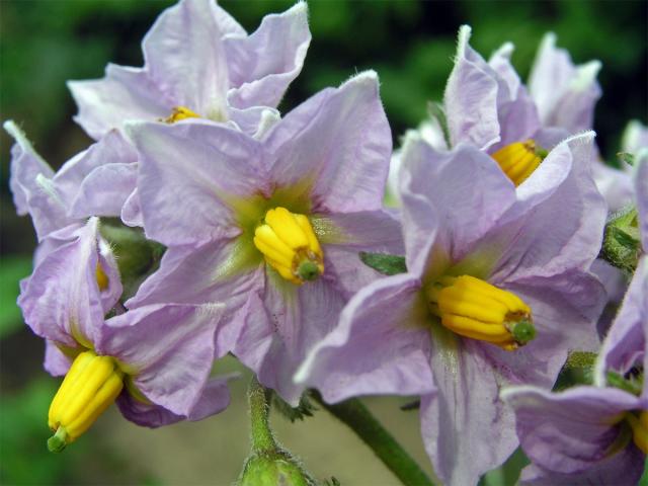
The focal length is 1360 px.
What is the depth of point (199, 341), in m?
0.118
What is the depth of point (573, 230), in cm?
11.9
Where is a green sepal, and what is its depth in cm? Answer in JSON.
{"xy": [622, 240], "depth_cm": 12.0}
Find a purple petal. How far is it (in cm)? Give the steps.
Location: (562, 223)
Edge pixels: (510, 279), (591, 142)
Span in pixels = sqrt((591 - 510)^2 + (279 - 142)^2) = 159 px
True span ≈ 1.4 cm
Distance from the camera = focal length * true span / span in pixels = 1360 * 1.4 / 159 = 12.0 cm
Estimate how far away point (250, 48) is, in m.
0.131
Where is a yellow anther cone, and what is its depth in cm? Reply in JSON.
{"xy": [481, 311], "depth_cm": 11.6}
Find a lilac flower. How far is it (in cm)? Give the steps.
Location: (451, 307)
Edge pixels: (423, 437), (587, 134)
Span in pixels = sqrt((587 - 423)^2 + (437 - 134)^2) = 345 px
True span ≈ 3.0 cm
Distance from the camera = focal length * true span / span in pixels = 1360 * 3.0 / 345 = 11.8 cm
